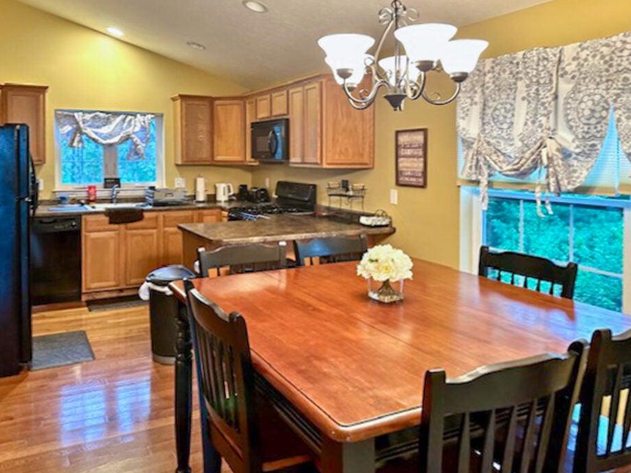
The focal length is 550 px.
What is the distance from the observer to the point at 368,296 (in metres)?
2.21

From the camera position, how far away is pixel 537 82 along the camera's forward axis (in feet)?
9.54

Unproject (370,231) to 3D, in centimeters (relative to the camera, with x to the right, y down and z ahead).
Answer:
(41, -4, 411)

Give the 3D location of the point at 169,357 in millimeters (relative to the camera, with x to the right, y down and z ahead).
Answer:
(-993, 826, 3725)

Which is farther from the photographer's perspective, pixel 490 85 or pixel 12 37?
pixel 12 37

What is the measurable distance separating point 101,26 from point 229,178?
85.6 inches

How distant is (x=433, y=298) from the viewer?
220cm

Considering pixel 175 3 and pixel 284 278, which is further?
pixel 175 3

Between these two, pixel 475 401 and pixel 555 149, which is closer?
pixel 475 401

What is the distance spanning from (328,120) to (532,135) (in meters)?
1.81

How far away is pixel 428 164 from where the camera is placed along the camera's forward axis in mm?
3829

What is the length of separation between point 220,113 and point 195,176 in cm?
86

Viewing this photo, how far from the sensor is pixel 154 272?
12.3 ft

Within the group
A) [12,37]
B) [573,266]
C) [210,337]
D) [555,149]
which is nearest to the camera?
[210,337]

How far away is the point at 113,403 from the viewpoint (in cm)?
311

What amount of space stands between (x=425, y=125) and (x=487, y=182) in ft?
2.43

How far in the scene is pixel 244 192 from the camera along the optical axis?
6.54m

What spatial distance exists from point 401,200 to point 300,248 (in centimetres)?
145

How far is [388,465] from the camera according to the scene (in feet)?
5.15

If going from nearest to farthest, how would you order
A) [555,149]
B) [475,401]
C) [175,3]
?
[475,401] → [555,149] → [175,3]

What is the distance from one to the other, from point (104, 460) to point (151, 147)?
4.50 meters

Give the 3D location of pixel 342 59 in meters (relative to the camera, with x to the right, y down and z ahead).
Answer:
(0.10, -0.68, 2.12)

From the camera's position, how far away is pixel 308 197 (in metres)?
5.35
